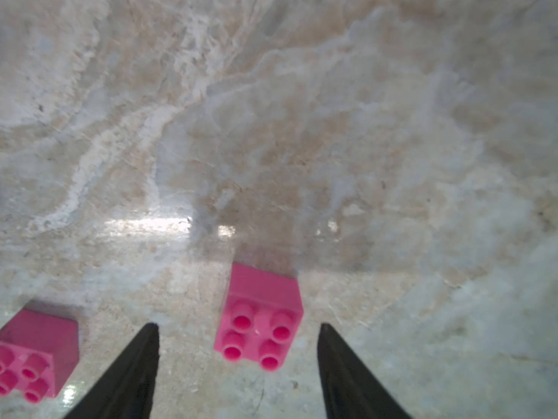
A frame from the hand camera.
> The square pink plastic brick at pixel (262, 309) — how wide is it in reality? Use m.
Somewhere near 0.030 m.
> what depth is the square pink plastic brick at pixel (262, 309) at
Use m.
0.102 m.
